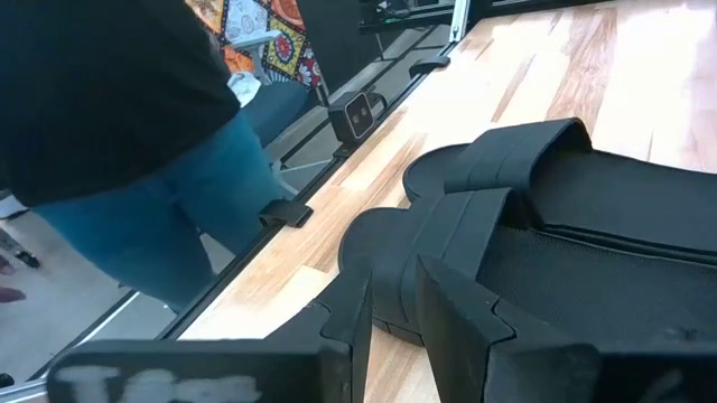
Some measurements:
Input: Quick sanity check: the spot at pixel (625, 162) more than 500 millimeters out from the camera?
[A] No
[B] Yes
Output: A
Input: Report the depth value at the spot at pixel (575, 249).
[A] 129 millimeters
[B] 214 millimeters
Output: B
Input: How much farther into the scene does the spot at pixel (365, 54) lie than the spot at pixel (21, 338)?
[A] 1081 millimeters
[B] 1648 millimeters
[C] 709 millimeters
Output: B
Input: Depth comparison between the spot at pixel (668, 146) and the spot at pixel (475, 233): which is farther?
[A] the spot at pixel (668, 146)
[B] the spot at pixel (475, 233)
Output: A
Input: Give the depth of the spot at pixel (235, 269) relative to the camera.
[A] 44 millimeters
[B] 85 millimeters
[C] 325 millimeters
[D] 167 millimeters
Output: C
